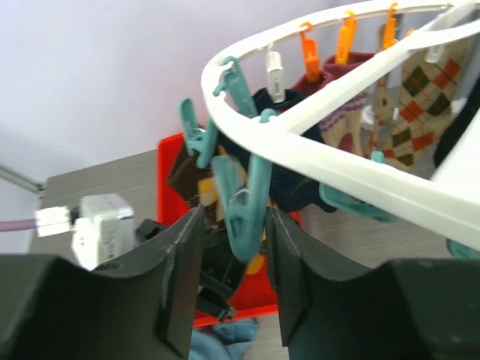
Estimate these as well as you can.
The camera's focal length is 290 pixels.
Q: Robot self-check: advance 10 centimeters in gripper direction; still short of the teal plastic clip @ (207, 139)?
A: nope
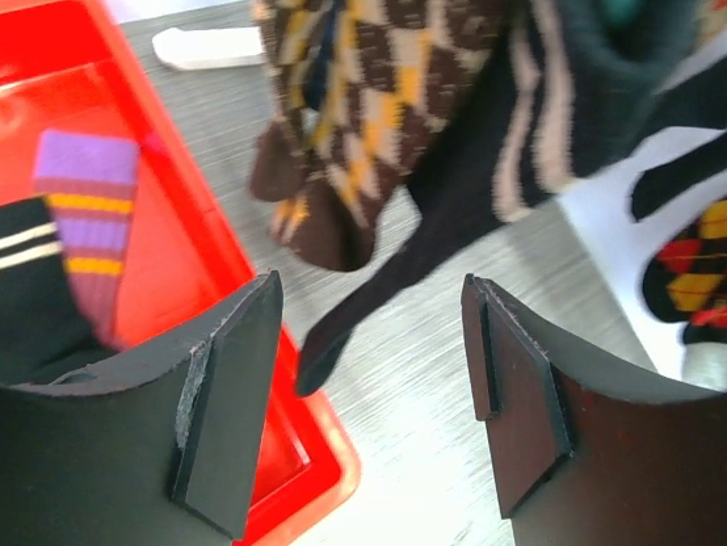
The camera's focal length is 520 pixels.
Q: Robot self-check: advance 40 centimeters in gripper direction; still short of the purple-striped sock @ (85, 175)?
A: nope
